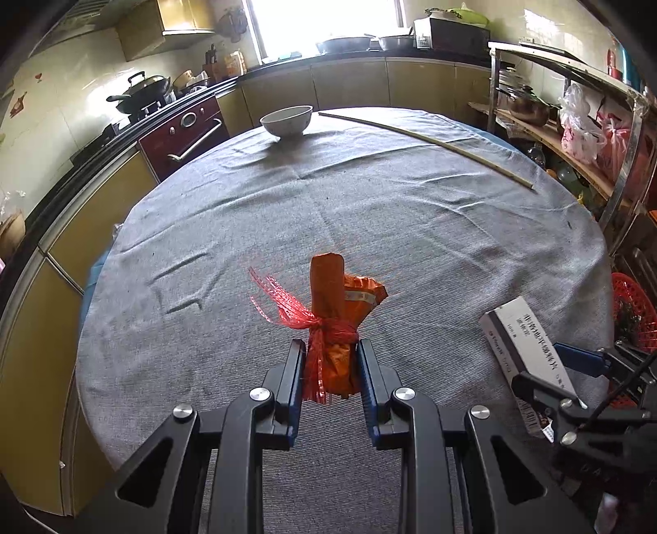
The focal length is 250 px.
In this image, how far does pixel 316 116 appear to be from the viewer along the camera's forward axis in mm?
577

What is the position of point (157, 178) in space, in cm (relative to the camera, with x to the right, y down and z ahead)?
(-52.6, -32.2, 60.0)

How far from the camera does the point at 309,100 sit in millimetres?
1198

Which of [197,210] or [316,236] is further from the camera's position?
[197,210]

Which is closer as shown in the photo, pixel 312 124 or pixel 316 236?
pixel 316 236

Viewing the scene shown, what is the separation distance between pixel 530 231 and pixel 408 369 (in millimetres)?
229

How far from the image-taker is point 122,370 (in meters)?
0.198

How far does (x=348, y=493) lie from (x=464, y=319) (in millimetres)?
156

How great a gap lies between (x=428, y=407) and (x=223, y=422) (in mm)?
65

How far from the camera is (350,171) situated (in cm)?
34.4

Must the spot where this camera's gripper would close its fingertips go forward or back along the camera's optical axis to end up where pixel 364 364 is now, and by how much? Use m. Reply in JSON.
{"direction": "back", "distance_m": 0.035}

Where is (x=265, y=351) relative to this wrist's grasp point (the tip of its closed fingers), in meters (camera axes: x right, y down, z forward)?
(-0.050, 0.021, 0.064)

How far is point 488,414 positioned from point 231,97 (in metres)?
1.531

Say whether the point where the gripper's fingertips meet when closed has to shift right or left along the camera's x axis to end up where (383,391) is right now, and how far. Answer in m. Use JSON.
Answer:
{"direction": "right", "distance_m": 0.019}

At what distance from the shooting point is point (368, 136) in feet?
1.393

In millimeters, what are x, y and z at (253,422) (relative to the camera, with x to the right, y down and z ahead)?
(-22, 42, 64)

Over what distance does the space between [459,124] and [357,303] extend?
0.596m

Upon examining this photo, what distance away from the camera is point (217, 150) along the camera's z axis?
0.549m

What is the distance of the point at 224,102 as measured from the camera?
95.9 cm

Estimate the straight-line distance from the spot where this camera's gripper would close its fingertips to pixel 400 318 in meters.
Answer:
0.085

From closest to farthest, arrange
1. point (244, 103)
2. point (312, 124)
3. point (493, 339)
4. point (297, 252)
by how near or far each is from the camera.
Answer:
point (493, 339), point (297, 252), point (312, 124), point (244, 103)

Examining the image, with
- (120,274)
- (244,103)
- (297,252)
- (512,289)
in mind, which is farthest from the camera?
(244,103)

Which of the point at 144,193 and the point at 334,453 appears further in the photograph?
the point at 144,193

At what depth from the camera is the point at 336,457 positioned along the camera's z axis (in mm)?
138

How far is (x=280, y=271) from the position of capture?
0.245 meters

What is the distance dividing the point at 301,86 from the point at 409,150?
1.220m

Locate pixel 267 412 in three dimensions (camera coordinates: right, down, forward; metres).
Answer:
(-0.020, 0.042, 0.073)
